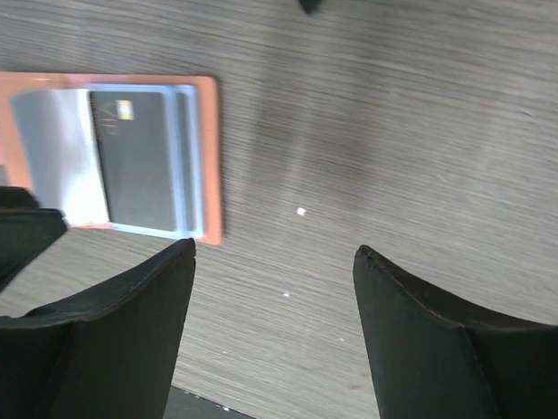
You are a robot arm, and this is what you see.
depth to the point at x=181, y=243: 5 in
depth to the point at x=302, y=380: 10 in
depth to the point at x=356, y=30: 7 in
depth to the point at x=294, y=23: 7 in
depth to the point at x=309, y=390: 11 in
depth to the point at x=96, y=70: 9 in
